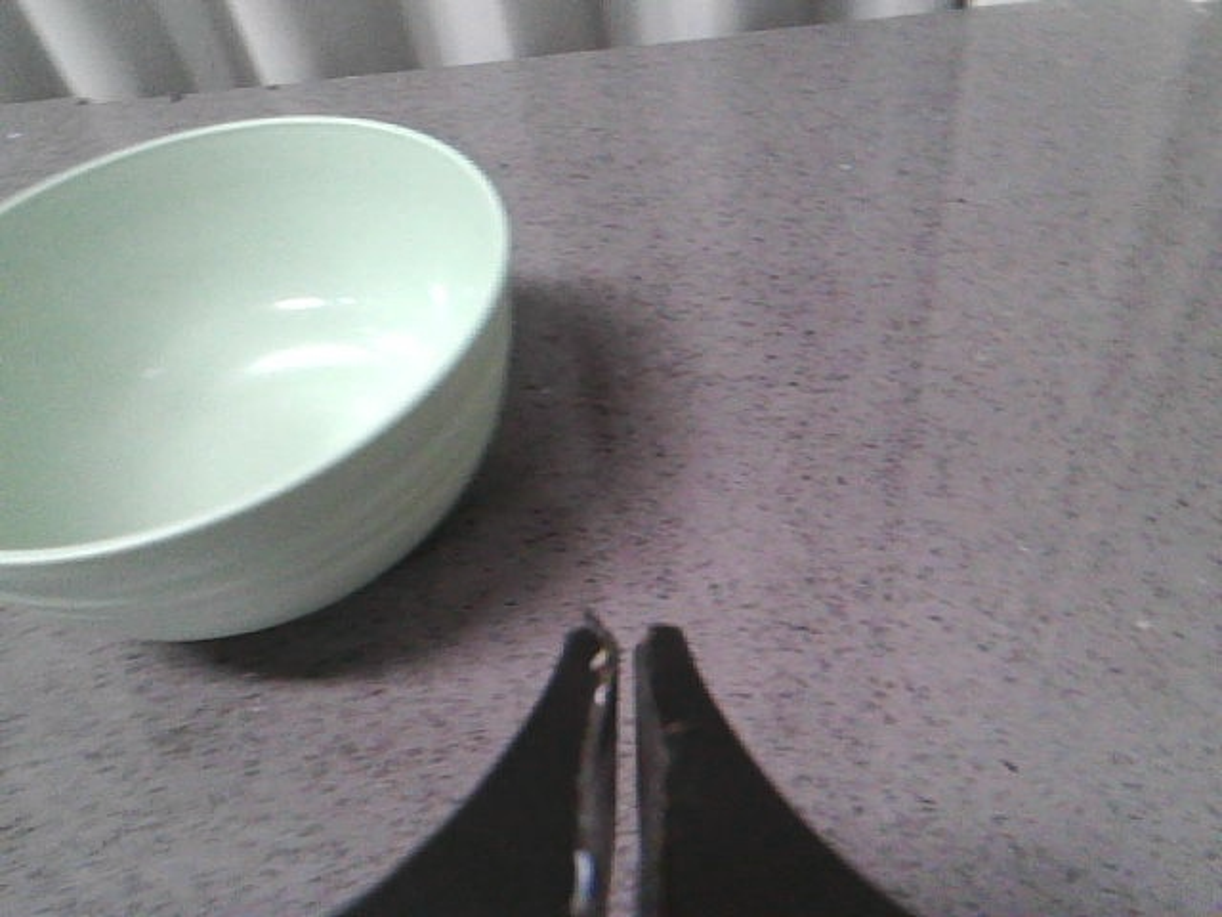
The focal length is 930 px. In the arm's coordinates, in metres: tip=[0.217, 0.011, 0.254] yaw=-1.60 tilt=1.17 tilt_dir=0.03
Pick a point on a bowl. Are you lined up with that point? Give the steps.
Bowl: pixel (256, 310)
Where the gripper would land if lowered straight down: below the picture
Offset right in the picture ≈ -0.152 m
Offset up in the picture ≈ 0.238 m
Picture right, in the arm's axes = (cos(yaw), sin(yaw)) = (cos(-1.60), sin(-1.60)) = (-0.029, -1.000)
Picture up, in the arm's axes = (-sin(yaw), cos(yaw)) = (1.000, -0.029)
Move = offset right · picture right + offset up · picture up = -0.152 · (-0.029, -1.000) + 0.238 · (1.000, -0.029) = (0.242, 0.145) m
Target = tip + move = (0.217, 0.011) + (0.242, 0.145) = (0.459, 0.156) m
Distance to move = √(0.242² + 0.145²) = 0.282 m
Lined up (within 0.02 m)? 0.282 ≥ 0.02, so no
